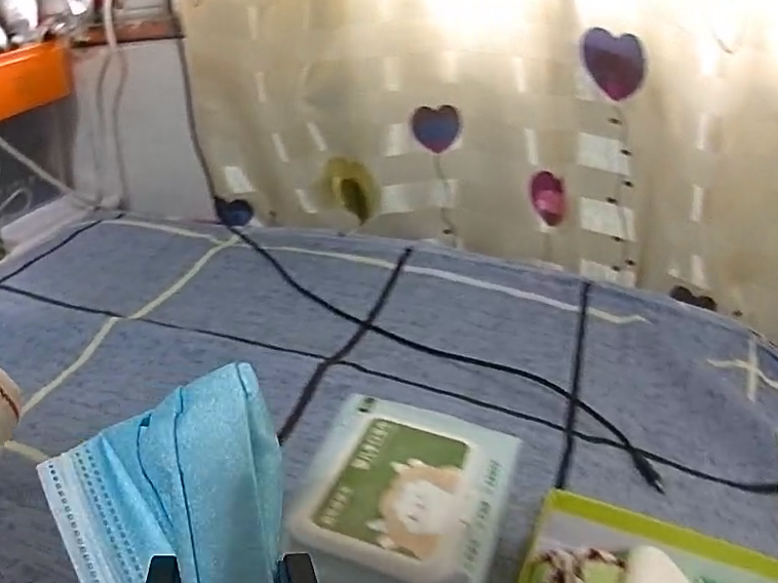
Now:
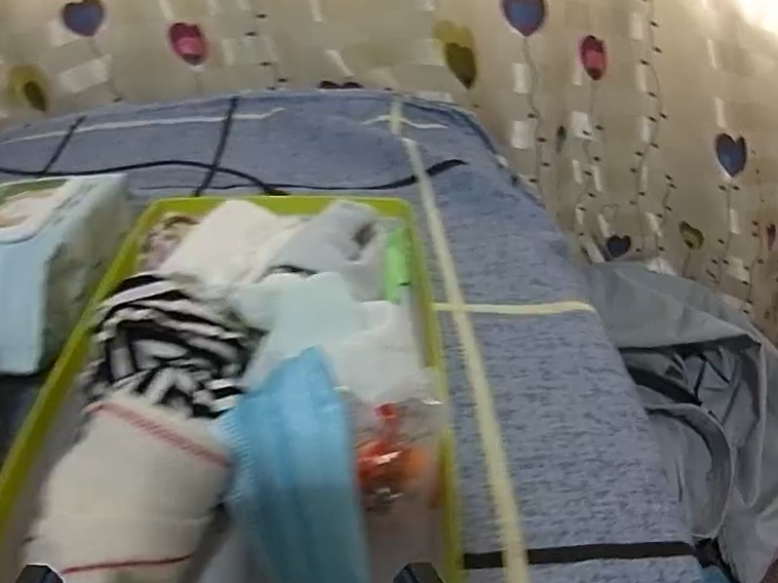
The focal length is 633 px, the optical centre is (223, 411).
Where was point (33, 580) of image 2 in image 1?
on the gripper
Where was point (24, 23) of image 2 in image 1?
[361, 113]
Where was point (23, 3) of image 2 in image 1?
[365, 90]
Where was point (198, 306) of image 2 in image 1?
out of view
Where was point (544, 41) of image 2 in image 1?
out of view
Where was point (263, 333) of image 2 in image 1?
out of view
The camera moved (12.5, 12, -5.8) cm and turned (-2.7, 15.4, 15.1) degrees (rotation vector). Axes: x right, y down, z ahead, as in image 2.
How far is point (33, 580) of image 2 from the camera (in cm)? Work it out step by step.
Match in image 1: it moves with the camera, so can't triangulate
Depth by eye ≈ 10.8 cm
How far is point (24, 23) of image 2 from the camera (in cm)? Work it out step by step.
Match in image 1: (361, 113)
Lens distortion: too large to triangulate
Depth by eye ≈ 56.2 cm
